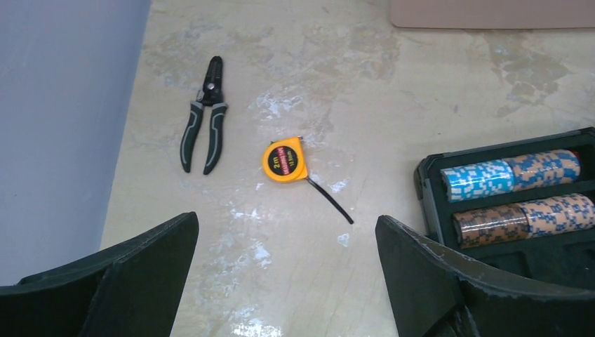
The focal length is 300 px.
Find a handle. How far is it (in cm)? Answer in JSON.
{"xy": [219, 108], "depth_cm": 43.0}
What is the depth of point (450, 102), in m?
0.41
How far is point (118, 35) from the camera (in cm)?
44.8
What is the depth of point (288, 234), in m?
0.40
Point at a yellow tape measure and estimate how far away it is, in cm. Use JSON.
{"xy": [283, 161], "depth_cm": 39.9}
